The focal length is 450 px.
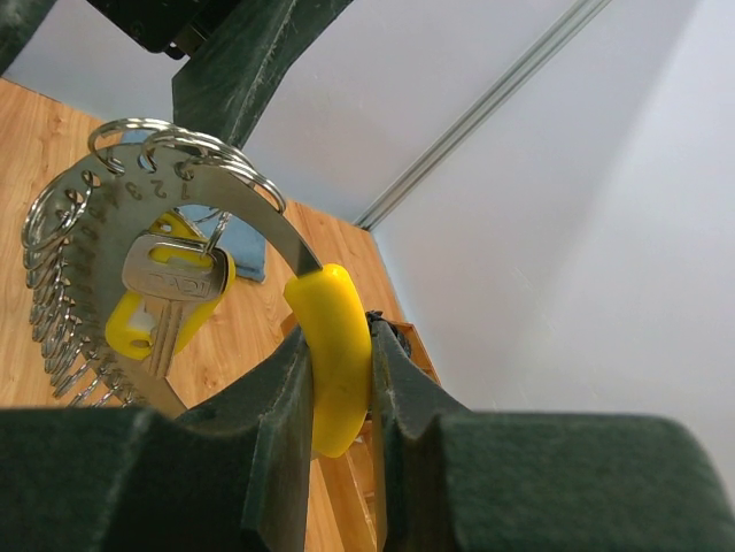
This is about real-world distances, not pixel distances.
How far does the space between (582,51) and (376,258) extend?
54.6 centimetres

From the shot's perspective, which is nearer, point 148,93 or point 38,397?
point 38,397

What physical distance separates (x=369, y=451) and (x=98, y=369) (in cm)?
52.9

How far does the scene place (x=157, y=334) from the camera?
124 mm

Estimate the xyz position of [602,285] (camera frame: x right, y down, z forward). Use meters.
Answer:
(0.359, 0.019, 0.669)

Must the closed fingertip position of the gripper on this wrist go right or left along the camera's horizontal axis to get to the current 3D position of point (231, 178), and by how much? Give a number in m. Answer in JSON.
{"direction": "left", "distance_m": 0.022}

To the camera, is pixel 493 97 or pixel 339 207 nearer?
pixel 493 97

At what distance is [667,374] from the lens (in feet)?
1.92

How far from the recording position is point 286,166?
2.912 ft

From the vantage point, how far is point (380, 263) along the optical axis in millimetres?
980

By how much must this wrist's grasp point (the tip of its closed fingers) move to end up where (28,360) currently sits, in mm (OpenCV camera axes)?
(-295, 59, 247)

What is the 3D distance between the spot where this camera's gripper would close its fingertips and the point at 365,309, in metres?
0.68

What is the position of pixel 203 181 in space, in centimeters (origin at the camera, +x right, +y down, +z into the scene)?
(-3.5, -2.0, 9.7)

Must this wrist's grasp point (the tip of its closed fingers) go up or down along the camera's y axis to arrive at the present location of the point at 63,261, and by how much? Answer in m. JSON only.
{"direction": "up", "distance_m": 0.022}

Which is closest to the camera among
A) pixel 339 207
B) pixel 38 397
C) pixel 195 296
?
pixel 195 296

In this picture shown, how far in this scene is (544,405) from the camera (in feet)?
2.25

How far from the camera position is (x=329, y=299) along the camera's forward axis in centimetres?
10.4

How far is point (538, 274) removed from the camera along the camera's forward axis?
2.446ft

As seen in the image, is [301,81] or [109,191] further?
[301,81]

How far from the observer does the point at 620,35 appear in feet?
2.43

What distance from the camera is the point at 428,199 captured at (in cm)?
96.1

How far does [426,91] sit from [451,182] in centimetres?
18.7

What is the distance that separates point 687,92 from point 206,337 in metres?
0.76

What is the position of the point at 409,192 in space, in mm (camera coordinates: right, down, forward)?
(102, -181, 1008)

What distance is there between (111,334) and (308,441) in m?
0.06

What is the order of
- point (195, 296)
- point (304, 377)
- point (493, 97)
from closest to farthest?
point (304, 377)
point (195, 296)
point (493, 97)

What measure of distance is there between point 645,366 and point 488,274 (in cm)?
29.0
